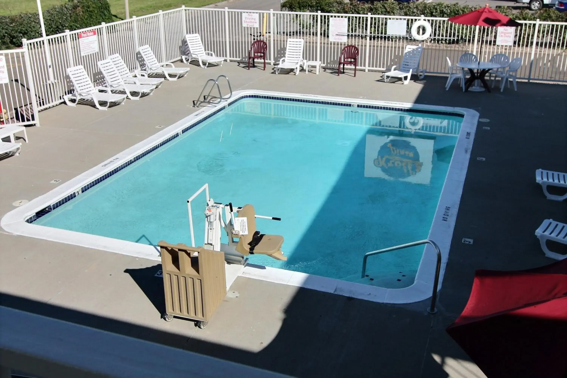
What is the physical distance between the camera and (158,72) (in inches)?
641

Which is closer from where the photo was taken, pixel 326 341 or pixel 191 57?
pixel 326 341

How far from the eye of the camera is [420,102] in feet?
45.5

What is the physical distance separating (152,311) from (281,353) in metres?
1.53

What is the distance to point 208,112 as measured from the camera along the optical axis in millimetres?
13398

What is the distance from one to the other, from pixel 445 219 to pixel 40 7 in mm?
11242

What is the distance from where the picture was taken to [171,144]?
38.7 ft

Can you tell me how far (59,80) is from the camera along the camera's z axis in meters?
13.6

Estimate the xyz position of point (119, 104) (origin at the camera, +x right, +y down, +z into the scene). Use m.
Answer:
(-3.98, -2.03, 13.75)

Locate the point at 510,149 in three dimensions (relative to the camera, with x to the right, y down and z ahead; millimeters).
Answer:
(4314, -741, 10789)

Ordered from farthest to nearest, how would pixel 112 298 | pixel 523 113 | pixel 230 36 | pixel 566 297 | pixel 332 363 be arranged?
pixel 230 36 > pixel 523 113 > pixel 112 298 > pixel 332 363 > pixel 566 297

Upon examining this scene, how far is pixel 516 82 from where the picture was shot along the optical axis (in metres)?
15.0

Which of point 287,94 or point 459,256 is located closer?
point 459,256

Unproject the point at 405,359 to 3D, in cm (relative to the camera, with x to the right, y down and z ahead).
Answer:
(112, 156, 518)

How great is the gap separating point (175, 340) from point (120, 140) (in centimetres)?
673

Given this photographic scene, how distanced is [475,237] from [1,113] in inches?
360

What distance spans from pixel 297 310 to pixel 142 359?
202 inches

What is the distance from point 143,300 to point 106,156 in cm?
506

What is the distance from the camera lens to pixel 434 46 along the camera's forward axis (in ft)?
66.6

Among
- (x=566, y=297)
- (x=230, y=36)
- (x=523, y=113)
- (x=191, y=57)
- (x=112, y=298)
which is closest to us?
(x=566, y=297)

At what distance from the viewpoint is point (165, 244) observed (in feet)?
17.7

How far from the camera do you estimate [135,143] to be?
11219 millimetres
